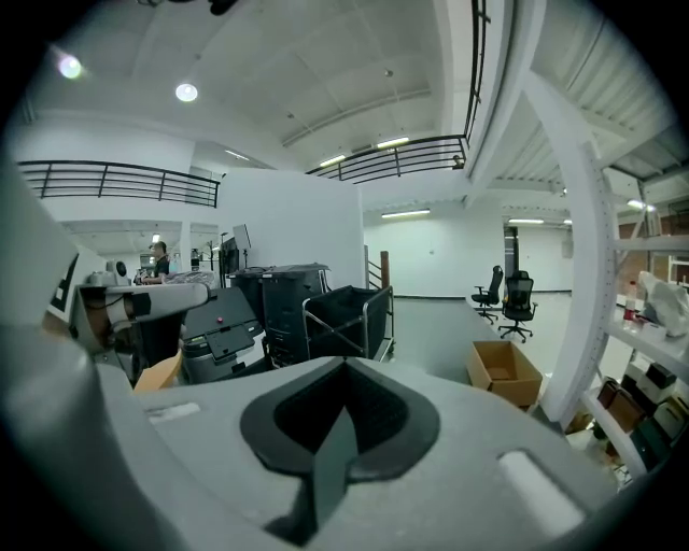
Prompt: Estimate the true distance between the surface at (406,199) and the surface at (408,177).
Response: Best guess: 0.47 m.

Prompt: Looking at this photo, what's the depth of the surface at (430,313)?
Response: That's 2.93 m.

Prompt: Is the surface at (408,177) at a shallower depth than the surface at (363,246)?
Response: No

